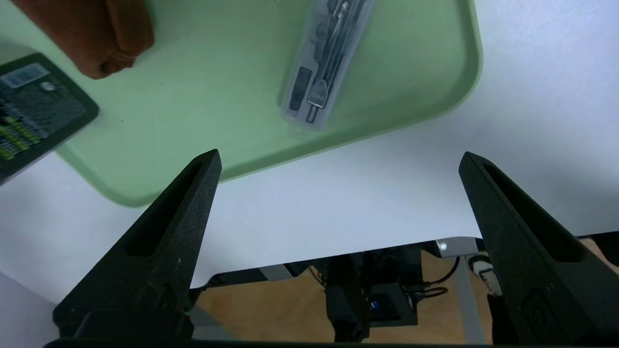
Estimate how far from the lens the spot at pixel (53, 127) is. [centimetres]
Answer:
24.3
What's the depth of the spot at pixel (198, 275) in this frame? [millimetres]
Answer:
439
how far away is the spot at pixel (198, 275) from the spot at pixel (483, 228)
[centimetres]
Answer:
42.0
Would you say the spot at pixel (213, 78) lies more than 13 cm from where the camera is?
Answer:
yes
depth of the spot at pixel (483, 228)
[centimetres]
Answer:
10.0
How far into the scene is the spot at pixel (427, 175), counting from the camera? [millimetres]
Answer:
262
